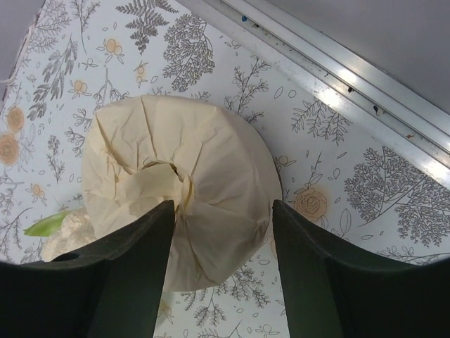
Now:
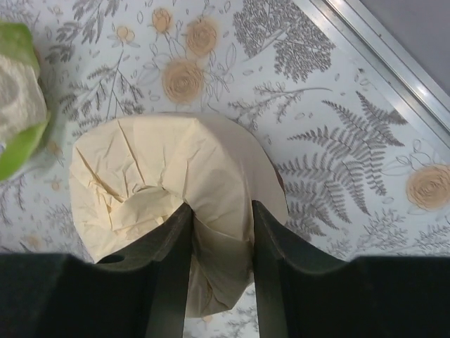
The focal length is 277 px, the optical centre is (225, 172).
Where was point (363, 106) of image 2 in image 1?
out of view
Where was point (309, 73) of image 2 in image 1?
[442, 237]
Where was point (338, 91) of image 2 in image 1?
out of view
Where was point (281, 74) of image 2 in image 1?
[408, 239]
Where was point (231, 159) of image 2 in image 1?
moved
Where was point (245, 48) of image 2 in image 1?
[360, 212]
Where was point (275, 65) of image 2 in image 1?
[399, 229]
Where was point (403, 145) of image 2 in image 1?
out of view
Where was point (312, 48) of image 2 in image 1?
[443, 210]
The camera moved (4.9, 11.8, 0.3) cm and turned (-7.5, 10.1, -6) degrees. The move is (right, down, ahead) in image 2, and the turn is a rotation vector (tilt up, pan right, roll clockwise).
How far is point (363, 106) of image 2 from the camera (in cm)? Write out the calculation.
Match in image 1: out of view, so can't triangulate
Estimated depth ≈ 23.2 cm
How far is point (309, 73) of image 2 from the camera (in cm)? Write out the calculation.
Match in image 1: (442, 237)
Lens distortion: small
Without the rotation = (442, 237) rotated by (7.5, -10.1, 6) degrees = (363, 212)
Shift in y = 212 - 73 = 139 px
Pixels from centre = 212 - 172 = 40 px
Depth = (focal length · move down - pixels from centre · move ahead) / shift = (277 · 11.8 - 40 · 0.3) / 139 = (3268.6 - 12) / 139 = 3256.6 / 139 = 23.4 cm
